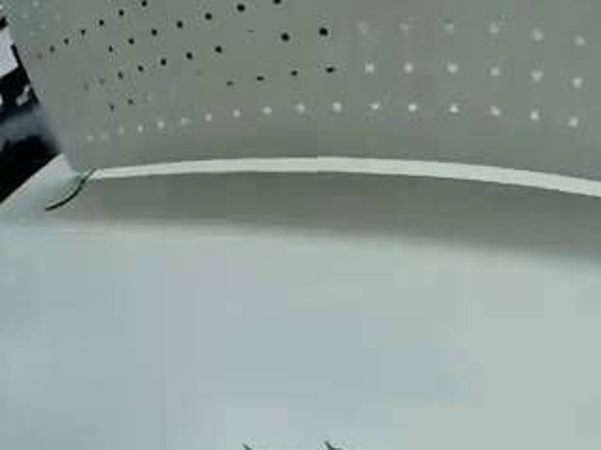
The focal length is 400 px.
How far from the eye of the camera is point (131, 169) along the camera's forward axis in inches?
15.15

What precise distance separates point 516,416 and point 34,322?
28.0 cm

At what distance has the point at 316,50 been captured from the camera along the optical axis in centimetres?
23.8

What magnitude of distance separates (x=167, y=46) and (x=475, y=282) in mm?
262

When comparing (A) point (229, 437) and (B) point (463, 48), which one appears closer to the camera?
(A) point (229, 437)

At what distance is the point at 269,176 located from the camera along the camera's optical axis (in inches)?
11.90

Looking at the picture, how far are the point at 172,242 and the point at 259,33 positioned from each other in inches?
5.98

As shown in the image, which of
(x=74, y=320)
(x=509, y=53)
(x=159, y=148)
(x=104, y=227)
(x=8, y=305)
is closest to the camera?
(x=509, y=53)

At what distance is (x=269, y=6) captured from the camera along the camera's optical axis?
229 mm

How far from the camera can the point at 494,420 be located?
12.1 centimetres

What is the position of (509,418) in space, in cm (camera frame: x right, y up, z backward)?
(7.8, -6.8, -12.0)

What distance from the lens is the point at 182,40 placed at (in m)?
0.264

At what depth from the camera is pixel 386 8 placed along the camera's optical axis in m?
0.206

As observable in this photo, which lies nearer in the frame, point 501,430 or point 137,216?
point 501,430

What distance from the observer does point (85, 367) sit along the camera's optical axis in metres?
0.180

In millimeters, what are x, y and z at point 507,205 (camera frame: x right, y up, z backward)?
(126, 16, -222)

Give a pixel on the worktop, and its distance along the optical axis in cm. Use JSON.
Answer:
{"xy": [532, 386], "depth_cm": 12.8}

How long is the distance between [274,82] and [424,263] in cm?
15.8
